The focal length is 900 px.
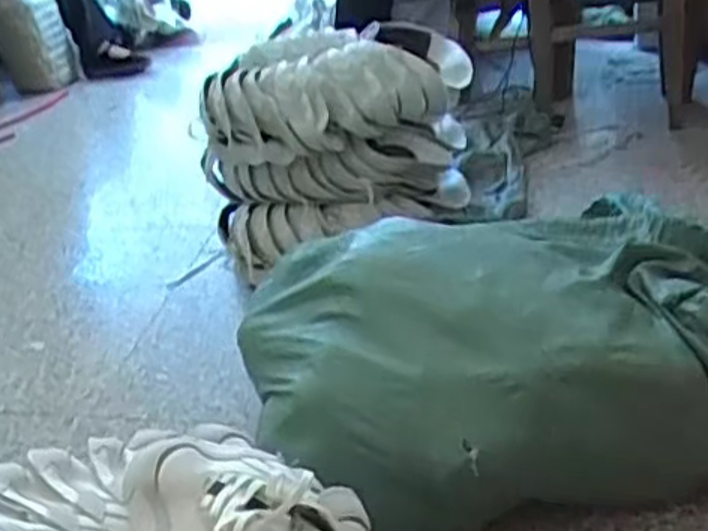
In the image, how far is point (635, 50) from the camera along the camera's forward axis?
7.160ft

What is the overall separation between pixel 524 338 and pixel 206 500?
406mm

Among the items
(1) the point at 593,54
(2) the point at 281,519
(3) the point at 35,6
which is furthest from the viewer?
(3) the point at 35,6

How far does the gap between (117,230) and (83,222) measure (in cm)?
12.9

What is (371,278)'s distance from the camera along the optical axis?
107.8 centimetres

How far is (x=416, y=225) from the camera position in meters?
1.122

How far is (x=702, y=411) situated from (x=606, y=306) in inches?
6.74

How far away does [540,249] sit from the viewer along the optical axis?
1.129m

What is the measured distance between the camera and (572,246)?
1.214 meters

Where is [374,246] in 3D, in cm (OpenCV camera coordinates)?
(2.5, -2.3, 110.8)

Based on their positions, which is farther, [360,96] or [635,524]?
[360,96]

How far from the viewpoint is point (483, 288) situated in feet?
3.392

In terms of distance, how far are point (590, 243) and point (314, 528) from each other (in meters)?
0.676

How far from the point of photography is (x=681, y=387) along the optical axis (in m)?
1.034

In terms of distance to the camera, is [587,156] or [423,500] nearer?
[423,500]

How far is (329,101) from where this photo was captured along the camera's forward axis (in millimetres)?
1483

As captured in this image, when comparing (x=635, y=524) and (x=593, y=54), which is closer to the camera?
(x=635, y=524)

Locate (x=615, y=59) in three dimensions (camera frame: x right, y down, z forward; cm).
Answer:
(63.4, -50.0, 218.2)

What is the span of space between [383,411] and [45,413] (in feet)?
2.305

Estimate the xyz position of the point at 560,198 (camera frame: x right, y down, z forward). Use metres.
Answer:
(0.405, -0.131, 1.766)

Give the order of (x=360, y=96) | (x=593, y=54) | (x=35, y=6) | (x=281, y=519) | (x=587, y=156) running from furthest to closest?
(x=35, y=6) > (x=593, y=54) > (x=587, y=156) > (x=360, y=96) > (x=281, y=519)

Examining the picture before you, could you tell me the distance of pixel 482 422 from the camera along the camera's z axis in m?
1.000

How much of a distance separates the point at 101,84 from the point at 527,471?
2088mm
